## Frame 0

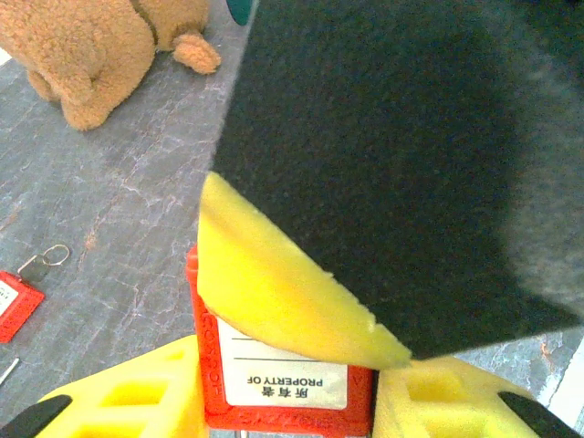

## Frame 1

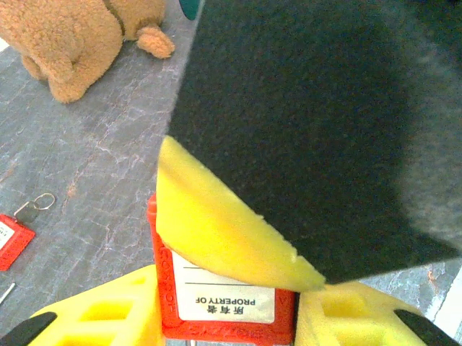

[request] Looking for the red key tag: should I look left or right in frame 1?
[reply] left
